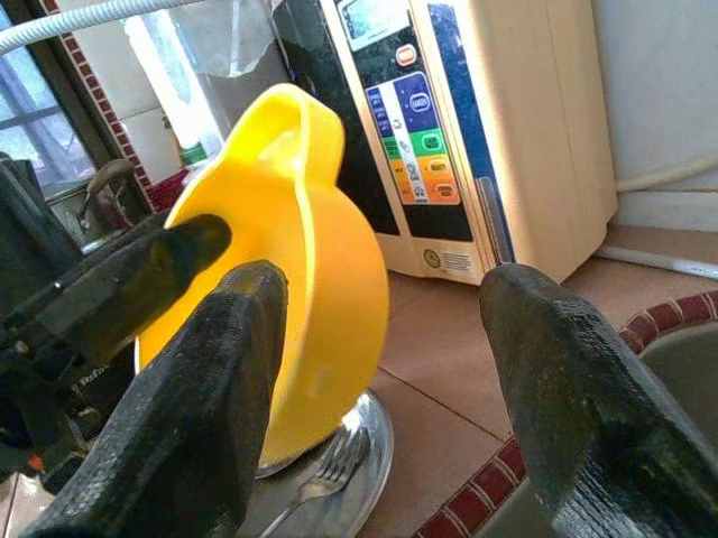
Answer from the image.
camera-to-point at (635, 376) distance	2.4 inches.
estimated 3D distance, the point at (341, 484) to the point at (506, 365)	8.4 inches.
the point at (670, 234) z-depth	14.7 inches.
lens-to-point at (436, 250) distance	15.1 inches.
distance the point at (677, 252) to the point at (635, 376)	14.2 inches.
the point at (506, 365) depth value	3.5 inches.
